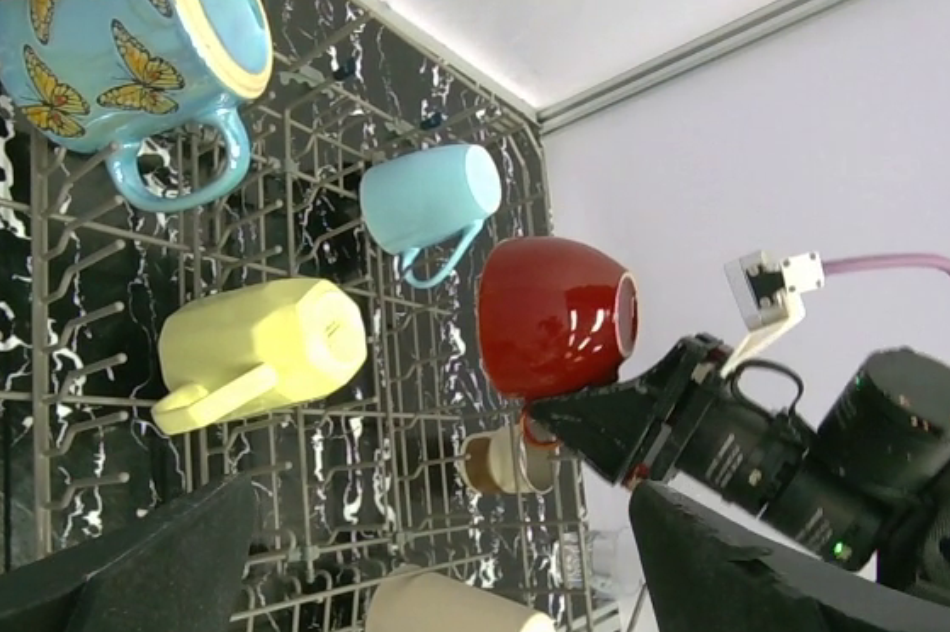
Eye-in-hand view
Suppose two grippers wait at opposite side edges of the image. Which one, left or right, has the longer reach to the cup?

Right.

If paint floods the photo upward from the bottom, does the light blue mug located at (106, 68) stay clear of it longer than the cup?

Yes.

